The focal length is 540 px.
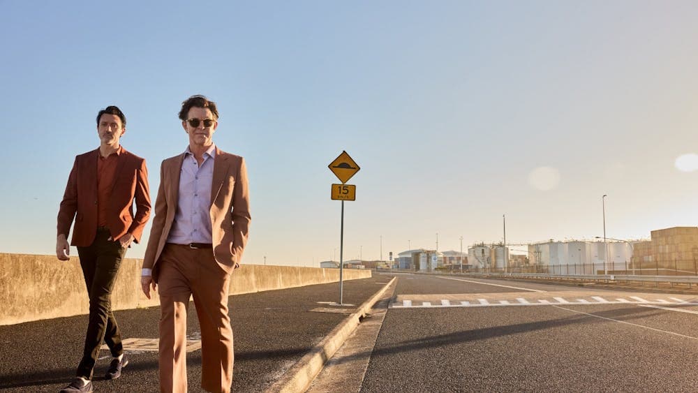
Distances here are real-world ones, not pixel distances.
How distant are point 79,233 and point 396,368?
323cm

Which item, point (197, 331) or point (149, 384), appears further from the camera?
point (197, 331)

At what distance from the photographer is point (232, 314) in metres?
9.67

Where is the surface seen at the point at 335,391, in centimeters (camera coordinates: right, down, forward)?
(-11, 164, 450)

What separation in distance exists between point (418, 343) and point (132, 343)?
354cm

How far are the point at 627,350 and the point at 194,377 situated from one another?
508cm

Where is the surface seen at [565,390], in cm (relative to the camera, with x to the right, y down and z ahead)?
(179, 161, 445)

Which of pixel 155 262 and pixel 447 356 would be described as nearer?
pixel 155 262

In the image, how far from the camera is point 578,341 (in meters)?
7.19

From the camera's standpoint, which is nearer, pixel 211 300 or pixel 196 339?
pixel 211 300

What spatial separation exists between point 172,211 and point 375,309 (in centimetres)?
995

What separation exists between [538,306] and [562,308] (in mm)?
631

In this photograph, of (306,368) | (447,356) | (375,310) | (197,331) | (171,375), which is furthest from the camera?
(375,310)

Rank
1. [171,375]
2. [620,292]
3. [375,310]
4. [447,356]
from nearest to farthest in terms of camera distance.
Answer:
[171,375] < [447,356] < [375,310] < [620,292]

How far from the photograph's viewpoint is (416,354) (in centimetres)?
623

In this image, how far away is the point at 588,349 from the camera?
657cm

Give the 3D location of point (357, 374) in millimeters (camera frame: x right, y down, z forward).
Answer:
(84, 1720, 5184)

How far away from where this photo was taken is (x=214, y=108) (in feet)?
11.6

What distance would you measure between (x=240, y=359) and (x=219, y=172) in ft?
8.52

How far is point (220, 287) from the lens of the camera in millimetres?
3258

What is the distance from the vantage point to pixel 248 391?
12.9 ft

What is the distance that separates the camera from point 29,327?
6.89m

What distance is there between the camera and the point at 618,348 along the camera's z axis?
6.58 metres
